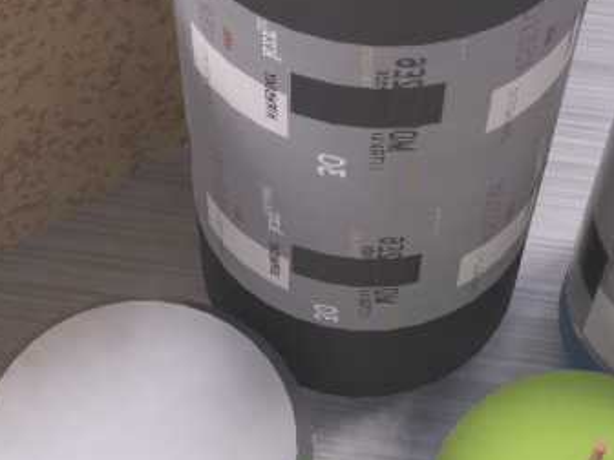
the spot at pixel <404, 201>-the spot at pixel <8, 230> closer to camera ... the spot at pixel <404, 201>
the spot at pixel <108, 418> range from camera ... 38.3 cm
the spot at pixel <269, 137> depth value ... 32.8 cm
camera depth of the spot at pixel <569, 327> ... 42.4 cm
depth reading for the spot at pixel <97, 185> ... 45.2 cm
the spot at pixel <459, 307> depth estimate ... 39.4 cm
